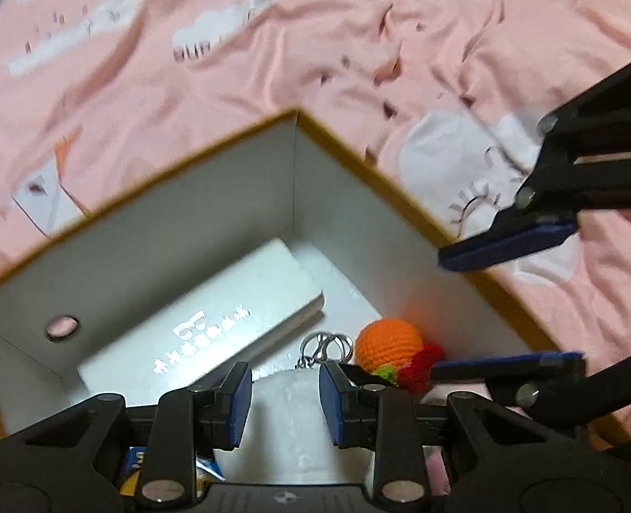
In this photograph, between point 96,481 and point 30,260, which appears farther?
point 30,260

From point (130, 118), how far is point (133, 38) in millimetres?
160

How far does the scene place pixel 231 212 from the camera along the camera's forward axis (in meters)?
0.26

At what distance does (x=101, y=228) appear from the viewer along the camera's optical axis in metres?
0.19

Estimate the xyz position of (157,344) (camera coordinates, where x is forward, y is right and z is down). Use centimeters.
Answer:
(23.6, -9.7, 5.4)

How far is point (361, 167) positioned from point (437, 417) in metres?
0.15

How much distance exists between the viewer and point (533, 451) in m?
0.06

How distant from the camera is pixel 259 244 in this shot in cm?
30.9

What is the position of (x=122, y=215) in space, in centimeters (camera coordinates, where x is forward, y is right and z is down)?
(19.6, -10.0, -2.2)

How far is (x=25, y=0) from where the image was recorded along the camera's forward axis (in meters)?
0.59

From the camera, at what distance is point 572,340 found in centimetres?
26.8

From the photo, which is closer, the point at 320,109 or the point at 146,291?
the point at 146,291

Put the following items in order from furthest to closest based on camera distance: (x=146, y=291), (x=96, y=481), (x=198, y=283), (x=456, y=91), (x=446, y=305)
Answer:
1. (x=456, y=91)
2. (x=198, y=283)
3. (x=146, y=291)
4. (x=446, y=305)
5. (x=96, y=481)

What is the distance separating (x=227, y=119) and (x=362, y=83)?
124 millimetres

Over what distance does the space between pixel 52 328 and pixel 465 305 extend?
0.778ft

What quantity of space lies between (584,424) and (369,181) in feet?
0.53

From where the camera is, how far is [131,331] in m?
0.24

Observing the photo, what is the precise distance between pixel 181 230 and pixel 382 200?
119 millimetres

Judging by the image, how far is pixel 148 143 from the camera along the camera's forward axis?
0.33 m

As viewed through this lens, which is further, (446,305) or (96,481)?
(446,305)

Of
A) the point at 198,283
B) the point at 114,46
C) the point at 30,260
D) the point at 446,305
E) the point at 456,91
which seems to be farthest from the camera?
the point at 114,46

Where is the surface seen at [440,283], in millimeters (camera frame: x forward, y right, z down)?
(213, 67, 14)

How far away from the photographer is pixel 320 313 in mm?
284
